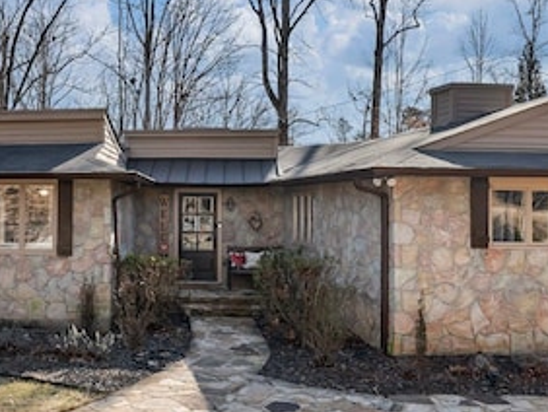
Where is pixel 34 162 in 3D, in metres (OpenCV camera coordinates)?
(-3.82, -0.70, 9.21)

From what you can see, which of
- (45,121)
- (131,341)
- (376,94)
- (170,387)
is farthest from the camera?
(376,94)

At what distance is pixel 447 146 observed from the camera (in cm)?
949

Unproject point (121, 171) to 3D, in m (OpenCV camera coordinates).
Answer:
(-2.29, -0.51, 8.91)

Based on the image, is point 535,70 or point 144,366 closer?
point 144,366

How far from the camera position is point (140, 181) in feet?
33.9

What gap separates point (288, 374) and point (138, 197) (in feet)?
19.5

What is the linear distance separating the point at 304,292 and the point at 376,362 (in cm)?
142

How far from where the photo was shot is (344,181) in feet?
32.4

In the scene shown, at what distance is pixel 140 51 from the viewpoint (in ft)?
81.3

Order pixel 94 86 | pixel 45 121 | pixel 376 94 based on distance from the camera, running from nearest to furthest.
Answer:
pixel 45 121, pixel 376 94, pixel 94 86

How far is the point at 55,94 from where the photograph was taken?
2417 cm

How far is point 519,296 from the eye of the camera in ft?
30.3

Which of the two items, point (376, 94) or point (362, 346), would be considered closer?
point (362, 346)

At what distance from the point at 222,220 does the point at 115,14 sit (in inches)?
585

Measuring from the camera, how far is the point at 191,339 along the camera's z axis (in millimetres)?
9640

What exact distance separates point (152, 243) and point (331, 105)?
1443cm

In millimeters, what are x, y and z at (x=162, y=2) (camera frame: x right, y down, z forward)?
(-4603, -8297, 24505)

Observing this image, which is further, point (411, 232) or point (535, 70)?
point (535, 70)

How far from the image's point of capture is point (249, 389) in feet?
23.8

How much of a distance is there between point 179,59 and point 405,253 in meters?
19.0

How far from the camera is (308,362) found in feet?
27.8

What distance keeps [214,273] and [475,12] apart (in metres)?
19.7
